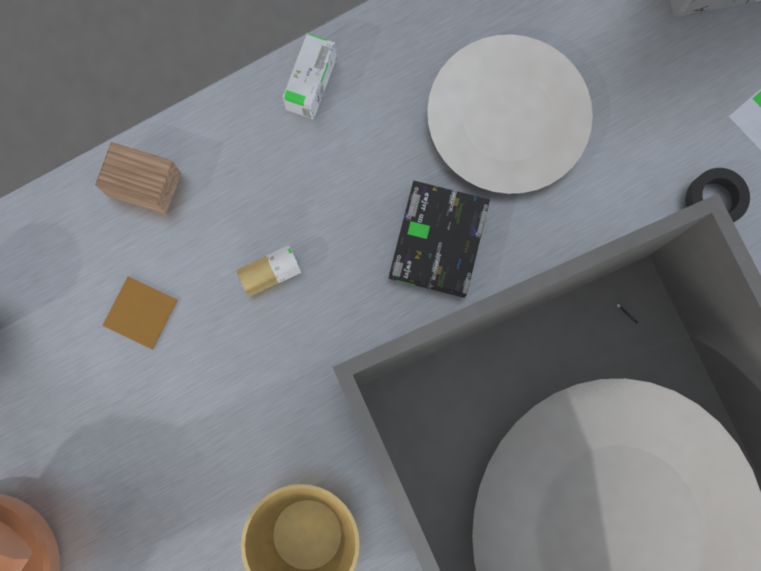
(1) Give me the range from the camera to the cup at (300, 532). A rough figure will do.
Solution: about 0.85 metres
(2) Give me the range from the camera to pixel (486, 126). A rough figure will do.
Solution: about 0.90 metres
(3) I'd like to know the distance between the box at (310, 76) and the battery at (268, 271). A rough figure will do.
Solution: about 0.17 metres
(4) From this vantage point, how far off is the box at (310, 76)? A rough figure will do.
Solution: about 0.87 metres
